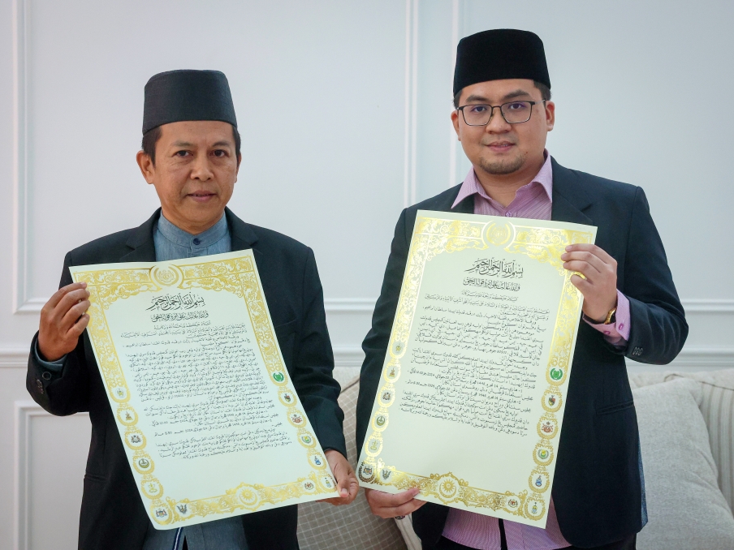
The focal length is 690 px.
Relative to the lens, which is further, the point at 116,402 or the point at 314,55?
the point at 314,55

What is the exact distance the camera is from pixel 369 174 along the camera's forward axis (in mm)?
2825

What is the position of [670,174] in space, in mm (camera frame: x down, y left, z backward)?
(-429, -1287, -2942)

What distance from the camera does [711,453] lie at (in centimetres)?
245

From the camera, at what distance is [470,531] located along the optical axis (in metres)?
1.40

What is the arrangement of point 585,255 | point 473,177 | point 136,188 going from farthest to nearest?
point 136,188 → point 473,177 → point 585,255

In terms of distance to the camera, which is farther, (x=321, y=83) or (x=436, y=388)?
(x=321, y=83)

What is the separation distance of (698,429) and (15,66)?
112 inches

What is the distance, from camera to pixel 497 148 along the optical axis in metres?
1.45

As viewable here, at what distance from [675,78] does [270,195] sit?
1.77m

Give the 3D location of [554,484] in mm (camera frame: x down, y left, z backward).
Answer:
(408, -364, -1343)

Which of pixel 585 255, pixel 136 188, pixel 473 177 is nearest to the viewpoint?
pixel 585 255

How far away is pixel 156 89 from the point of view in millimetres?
1440

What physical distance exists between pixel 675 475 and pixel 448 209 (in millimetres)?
1371

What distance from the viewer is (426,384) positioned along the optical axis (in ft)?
4.43

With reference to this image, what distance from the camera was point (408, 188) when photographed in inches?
111

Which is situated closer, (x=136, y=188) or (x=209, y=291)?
(x=209, y=291)

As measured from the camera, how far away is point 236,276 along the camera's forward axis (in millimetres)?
1413

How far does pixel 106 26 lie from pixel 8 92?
0.46 metres

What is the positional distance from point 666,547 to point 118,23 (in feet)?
8.90

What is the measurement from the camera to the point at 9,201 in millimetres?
2651

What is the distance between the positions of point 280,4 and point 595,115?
1.38 meters

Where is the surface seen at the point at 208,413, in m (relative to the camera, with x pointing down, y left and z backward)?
(0.27, 0.30, -1.31)
